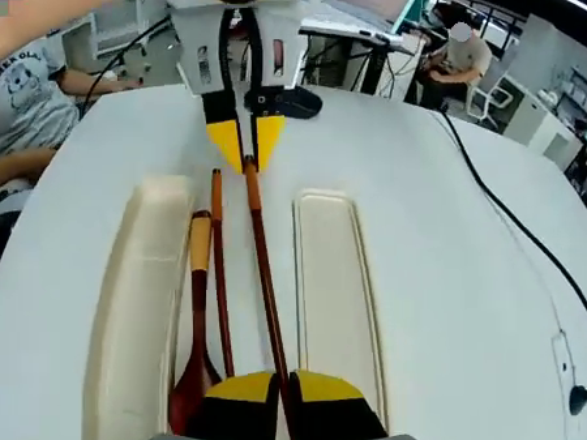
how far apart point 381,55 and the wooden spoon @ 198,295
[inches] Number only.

22.7

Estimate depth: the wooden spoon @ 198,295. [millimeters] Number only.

170

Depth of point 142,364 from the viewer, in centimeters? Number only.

13.5

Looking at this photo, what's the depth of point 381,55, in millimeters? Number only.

495

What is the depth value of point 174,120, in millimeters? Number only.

304

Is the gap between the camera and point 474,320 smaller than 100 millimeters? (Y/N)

N.

